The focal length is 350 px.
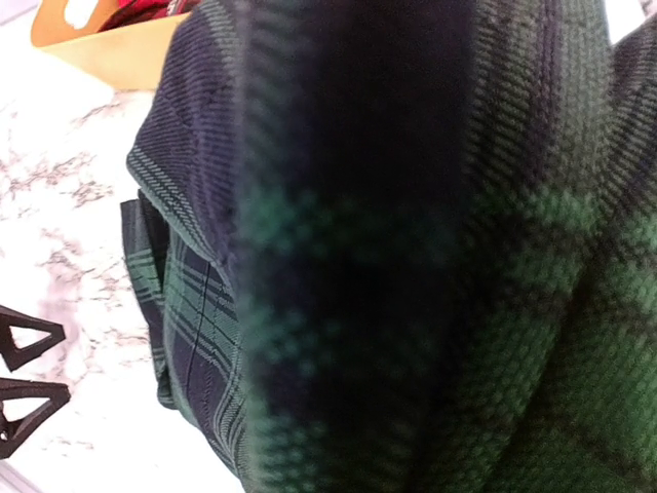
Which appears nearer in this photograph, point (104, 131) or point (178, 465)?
point (178, 465)

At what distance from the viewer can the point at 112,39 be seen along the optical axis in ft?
0.607

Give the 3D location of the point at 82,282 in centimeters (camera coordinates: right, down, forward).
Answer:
(-23.2, 3.8, 29.2)

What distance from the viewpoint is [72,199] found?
11.94 inches

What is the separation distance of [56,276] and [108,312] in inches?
3.32

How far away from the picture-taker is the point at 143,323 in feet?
0.910

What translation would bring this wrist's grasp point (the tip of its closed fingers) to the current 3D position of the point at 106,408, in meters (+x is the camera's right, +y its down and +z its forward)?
(-0.210, 0.108, 0.183)

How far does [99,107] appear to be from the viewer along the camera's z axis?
1.019 ft

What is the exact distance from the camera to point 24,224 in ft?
1.028

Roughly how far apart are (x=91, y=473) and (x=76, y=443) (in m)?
0.038

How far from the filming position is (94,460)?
0.274 m

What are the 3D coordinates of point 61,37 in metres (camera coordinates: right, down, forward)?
(-0.244, -0.195, 0.231)

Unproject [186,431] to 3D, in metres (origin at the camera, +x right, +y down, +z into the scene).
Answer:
(-0.116, 0.163, 0.263)

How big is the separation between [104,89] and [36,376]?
331 mm

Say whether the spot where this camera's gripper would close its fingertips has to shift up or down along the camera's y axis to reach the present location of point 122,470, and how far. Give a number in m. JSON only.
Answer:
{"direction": "down", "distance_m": 0.178}

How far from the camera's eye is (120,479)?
0.880 ft

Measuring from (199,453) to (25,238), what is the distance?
307mm

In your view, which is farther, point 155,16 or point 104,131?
point 104,131

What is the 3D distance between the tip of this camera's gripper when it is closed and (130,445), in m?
0.291

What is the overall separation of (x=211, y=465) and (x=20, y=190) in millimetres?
380

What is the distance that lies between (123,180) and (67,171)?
0.296 ft

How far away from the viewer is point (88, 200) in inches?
11.78

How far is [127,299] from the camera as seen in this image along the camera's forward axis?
282 mm
